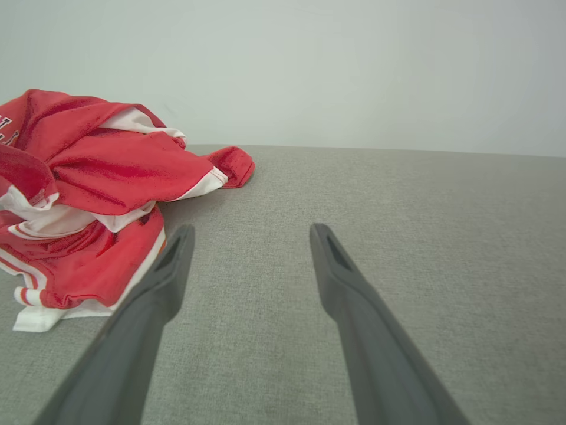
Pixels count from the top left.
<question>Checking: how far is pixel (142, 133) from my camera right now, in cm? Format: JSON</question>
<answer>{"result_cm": 29.0}</answer>
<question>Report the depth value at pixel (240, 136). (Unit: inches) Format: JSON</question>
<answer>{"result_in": 25.7}</answer>
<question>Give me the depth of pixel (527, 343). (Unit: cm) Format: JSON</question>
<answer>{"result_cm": 19.4}</answer>
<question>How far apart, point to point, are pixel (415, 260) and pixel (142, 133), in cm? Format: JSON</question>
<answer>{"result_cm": 29.0}</answer>
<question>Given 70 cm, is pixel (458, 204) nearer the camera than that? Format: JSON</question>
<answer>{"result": true}</answer>
